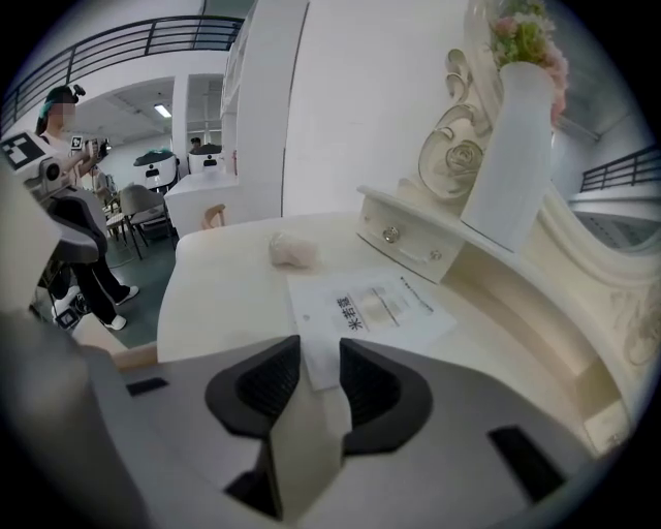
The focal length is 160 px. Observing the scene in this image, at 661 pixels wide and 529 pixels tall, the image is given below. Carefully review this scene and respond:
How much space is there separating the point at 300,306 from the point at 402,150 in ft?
1.244

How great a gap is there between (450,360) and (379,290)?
0.104 meters

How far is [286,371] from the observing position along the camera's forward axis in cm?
8.2

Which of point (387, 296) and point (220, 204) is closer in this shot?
point (387, 296)

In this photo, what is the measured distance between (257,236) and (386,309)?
8.78 inches

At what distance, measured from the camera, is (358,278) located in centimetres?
19.0

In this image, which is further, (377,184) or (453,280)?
(377,184)

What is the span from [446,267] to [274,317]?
0.720 feet

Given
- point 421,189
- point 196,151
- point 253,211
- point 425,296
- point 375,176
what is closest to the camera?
point 425,296

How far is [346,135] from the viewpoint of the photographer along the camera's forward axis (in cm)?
39.1

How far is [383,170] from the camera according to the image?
33.6cm

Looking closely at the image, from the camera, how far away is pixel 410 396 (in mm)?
43

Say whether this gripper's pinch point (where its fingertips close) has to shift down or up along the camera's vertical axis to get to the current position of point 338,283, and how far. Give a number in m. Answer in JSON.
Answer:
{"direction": "up", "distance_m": 0.030}

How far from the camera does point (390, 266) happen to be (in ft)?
0.729

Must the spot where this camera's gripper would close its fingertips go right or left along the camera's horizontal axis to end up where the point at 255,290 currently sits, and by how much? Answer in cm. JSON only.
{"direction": "left", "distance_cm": 6.4}

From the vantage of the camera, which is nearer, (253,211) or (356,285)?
(356,285)

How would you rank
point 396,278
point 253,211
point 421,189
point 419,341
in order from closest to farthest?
point 419,341, point 396,278, point 421,189, point 253,211

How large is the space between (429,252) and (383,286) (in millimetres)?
83

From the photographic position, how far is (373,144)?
1.094 ft

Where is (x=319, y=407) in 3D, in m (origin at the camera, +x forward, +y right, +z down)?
(0.079, -0.003, 0.092)

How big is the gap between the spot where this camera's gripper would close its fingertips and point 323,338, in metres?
0.018

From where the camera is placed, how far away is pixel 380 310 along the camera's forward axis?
15.1 centimetres

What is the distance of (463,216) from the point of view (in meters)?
0.164

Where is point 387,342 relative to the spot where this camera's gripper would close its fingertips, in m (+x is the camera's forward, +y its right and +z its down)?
(0.015, 0.062, 0.016)

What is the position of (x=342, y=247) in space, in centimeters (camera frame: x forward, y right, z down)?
(24.8, 2.9, -2.6)

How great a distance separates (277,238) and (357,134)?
0.413 m

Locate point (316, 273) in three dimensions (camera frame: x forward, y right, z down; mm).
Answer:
(188, -9, 12)
